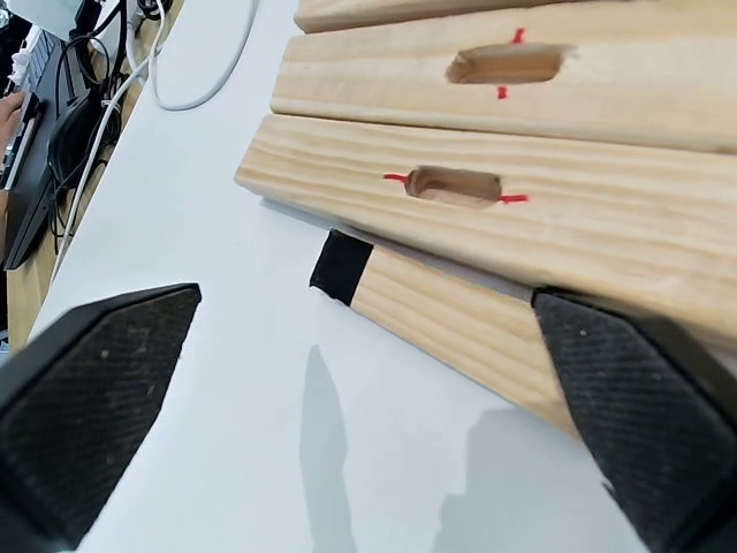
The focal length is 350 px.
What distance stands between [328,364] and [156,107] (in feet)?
0.909

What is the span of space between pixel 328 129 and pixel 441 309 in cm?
8.2

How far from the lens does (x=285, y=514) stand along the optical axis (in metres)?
0.137

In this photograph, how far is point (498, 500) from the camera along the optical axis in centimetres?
9.7

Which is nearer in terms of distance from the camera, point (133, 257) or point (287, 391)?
point (287, 391)

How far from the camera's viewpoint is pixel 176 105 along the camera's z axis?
26.1 cm

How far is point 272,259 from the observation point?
6.68 inches

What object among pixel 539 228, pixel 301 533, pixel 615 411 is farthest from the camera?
pixel 301 533

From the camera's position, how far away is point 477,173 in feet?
0.320

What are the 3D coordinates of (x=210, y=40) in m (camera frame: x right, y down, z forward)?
(-0.111, -0.174, 0.249)

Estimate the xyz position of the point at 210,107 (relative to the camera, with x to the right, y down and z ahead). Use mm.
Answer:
(-103, -117, 231)

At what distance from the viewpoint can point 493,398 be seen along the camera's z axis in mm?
103

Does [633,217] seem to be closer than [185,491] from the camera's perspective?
Yes

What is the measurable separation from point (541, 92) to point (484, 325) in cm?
6.3

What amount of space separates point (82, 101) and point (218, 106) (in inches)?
9.38

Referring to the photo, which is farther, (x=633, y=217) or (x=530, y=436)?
(x=530, y=436)

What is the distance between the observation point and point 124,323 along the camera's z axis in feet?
0.215

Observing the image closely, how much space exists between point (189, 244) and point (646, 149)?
0.721 ft

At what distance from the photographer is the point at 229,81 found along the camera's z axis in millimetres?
223

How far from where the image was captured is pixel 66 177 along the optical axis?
36.6cm

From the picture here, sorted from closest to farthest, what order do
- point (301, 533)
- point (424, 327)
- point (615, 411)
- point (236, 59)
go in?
point (615, 411)
point (424, 327)
point (301, 533)
point (236, 59)

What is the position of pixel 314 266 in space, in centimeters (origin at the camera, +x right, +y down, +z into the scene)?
(-2.1, -0.8, 14.4)

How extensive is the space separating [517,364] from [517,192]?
0.148 ft
